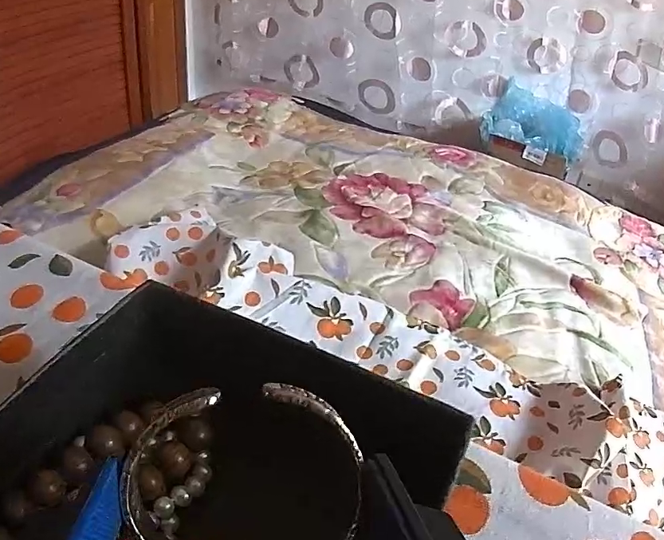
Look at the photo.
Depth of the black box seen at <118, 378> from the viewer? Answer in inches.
6.5 inches
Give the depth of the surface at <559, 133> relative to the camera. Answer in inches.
63.5 inches
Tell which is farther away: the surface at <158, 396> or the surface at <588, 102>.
the surface at <588, 102>
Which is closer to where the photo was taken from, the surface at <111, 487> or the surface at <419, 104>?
the surface at <111, 487>
